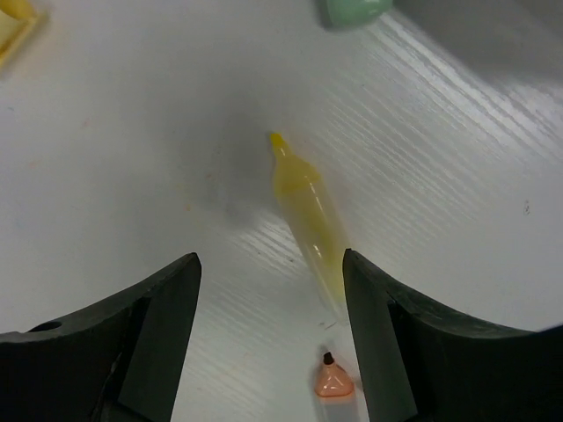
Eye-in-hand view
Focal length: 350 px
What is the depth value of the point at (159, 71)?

15.8cm or so.

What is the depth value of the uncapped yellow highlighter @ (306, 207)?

16.3cm or so.

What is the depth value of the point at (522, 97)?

14.5cm or so.

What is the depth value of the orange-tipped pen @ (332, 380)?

20.0cm or so.

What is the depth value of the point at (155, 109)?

16.5cm or so.

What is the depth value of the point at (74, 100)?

16.7cm or so.

